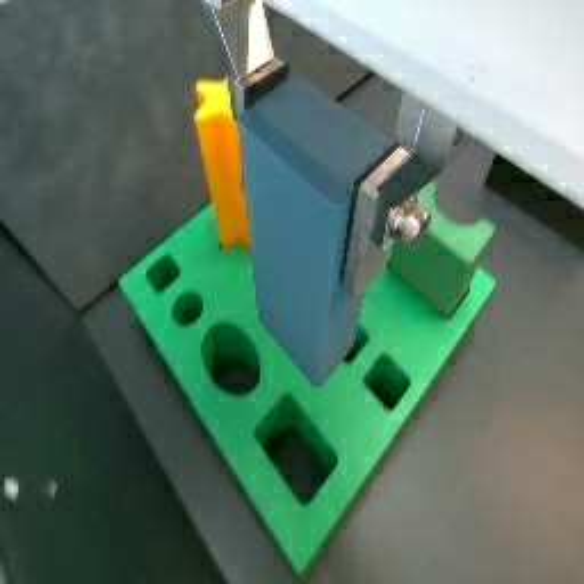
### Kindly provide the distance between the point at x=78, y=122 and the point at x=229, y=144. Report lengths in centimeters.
Approximately 19.0 cm

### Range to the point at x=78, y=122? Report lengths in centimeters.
Approximately 34.9 cm

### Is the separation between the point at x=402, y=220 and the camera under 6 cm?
Nope

